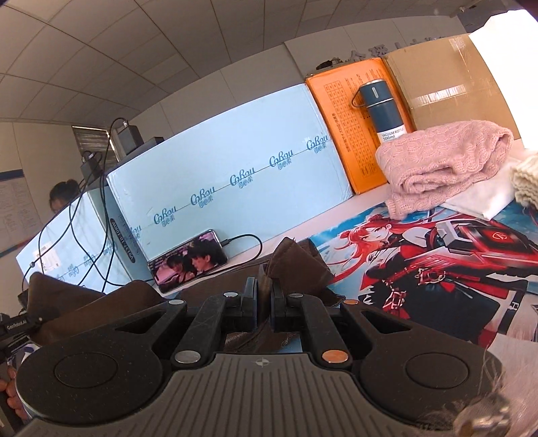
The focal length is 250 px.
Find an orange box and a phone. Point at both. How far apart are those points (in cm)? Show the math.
Orange box: pixel (350, 125), depth ≈ 48.7 cm
Phone: pixel (198, 255), depth ≈ 48.0 cm
Difference in the image plane ≈ 41.5 cm
Depth difference = 48.7 − 48.0 = 0.7 cm
Straight-line distance = √(difference in the image plane² + depth difference²) = √(41.5² + 0.7²) = 41.5 cm
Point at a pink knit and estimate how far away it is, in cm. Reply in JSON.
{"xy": [428, 166], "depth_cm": 25.9}
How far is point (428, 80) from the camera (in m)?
0.386
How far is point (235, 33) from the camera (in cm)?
259.1
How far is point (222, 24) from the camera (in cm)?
224.3
